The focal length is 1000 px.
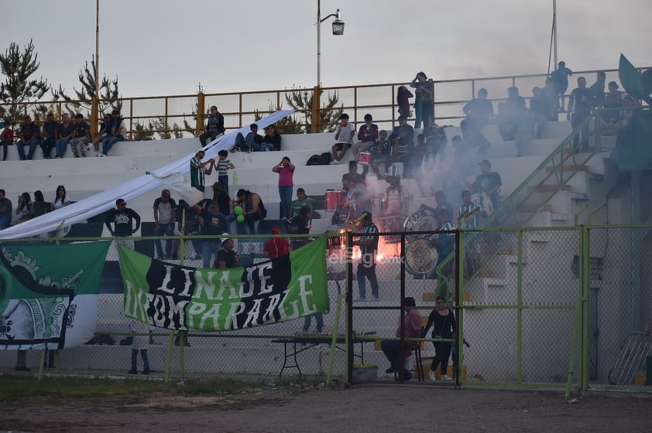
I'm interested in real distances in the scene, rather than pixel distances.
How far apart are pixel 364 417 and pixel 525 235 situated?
732cm

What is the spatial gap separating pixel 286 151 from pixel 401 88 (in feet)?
11.5

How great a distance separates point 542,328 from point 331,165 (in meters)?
9.12

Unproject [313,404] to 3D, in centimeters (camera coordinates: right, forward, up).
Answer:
(-16, 1230, -231)

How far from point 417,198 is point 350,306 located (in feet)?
26.9

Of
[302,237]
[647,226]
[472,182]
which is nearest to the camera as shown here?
[647,226]

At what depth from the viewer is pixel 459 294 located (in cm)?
1341

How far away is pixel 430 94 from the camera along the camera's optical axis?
24.8 metres

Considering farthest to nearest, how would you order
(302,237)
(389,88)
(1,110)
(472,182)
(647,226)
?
(1,110), (389,88), (472,182), (302,237), (647,226)

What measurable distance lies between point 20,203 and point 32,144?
6.32 m

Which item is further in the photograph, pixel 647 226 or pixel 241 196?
pixel 241 196

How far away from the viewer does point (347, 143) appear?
25.5 m

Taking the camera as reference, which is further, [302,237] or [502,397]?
[302,237]

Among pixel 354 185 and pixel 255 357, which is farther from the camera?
pixel 354 185

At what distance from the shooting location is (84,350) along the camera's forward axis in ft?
56.4

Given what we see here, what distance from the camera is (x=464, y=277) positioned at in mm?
16234

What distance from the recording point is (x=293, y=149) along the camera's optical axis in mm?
27453

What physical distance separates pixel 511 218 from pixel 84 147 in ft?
50.7

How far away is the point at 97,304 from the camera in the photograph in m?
15.6

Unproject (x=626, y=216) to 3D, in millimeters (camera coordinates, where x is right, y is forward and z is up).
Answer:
(6085, 20312, -8)

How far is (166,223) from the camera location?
21484mm

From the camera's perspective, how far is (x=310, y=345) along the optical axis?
52.2ft

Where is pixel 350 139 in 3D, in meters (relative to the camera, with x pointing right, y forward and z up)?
(0.63, 25.86, 1.98)
